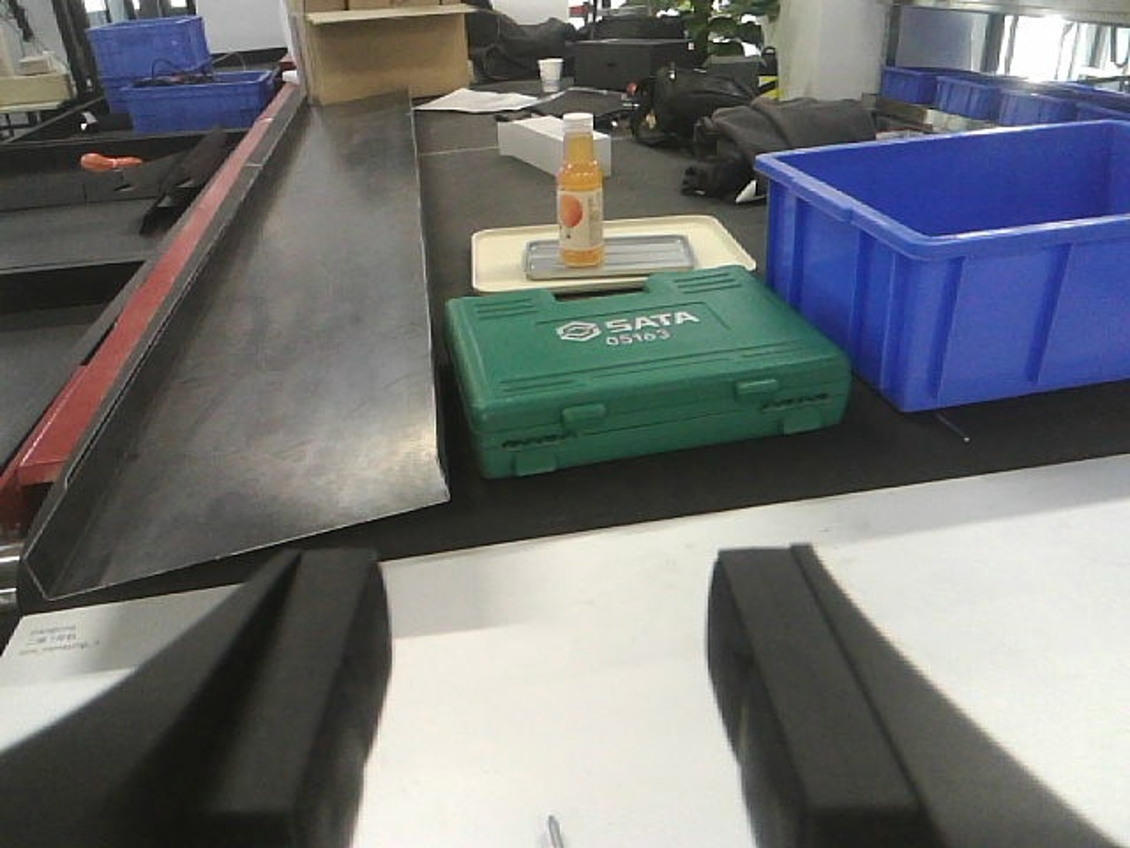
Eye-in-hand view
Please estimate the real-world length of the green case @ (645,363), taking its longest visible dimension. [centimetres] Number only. 33.0
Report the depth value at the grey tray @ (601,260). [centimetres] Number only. 118.6
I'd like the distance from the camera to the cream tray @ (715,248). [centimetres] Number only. 122.4
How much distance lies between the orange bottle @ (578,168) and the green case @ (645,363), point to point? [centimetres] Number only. 45.1
